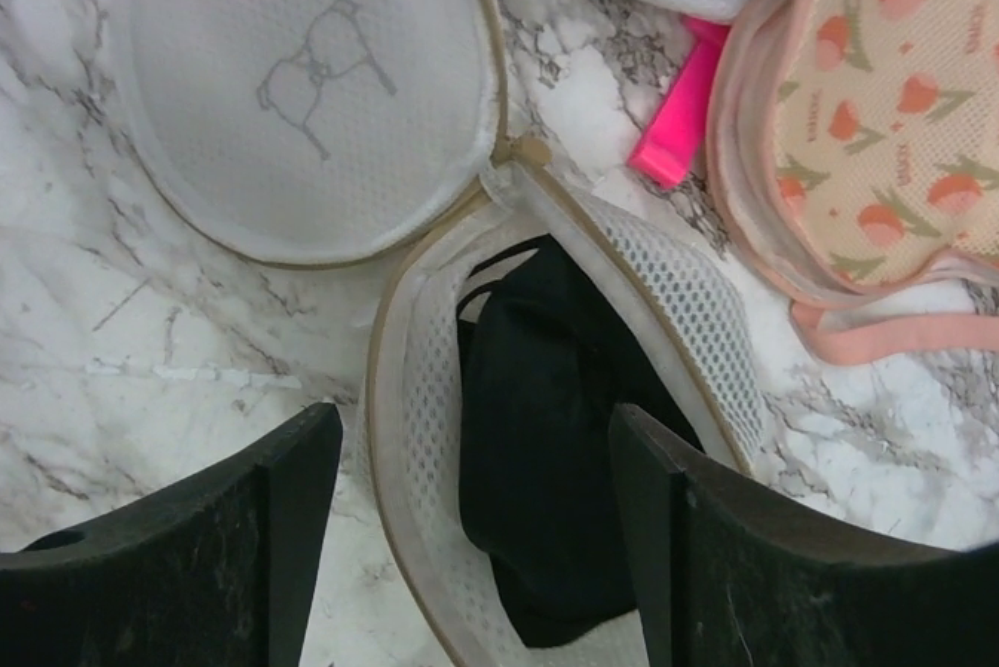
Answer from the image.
Answer farther or closer: relative to the camera, which way must the black cloth at (554, 361) move to reach the laundry bag at (918, 124)?
Farther.

gripper left or right of the black cloth at (554, 361)?
Left.

Which horizontal direction does the laundry bag at (918, 124) take toward the black cloth at (554, 361) in this image, right or left?
Left.

Vertically in the frame, which direction is the black cloth at (554, 361) from the laundry bag at (918, 124): down or up?
Down.

